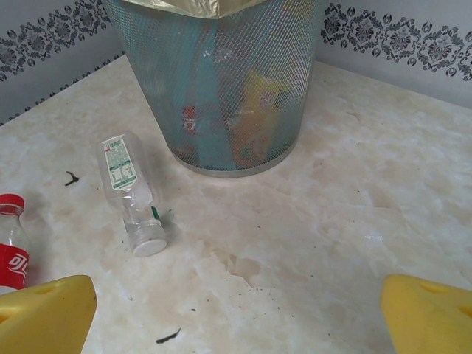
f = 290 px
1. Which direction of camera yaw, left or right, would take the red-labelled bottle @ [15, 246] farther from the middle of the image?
Right
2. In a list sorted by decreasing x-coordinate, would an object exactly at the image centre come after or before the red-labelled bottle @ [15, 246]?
Before
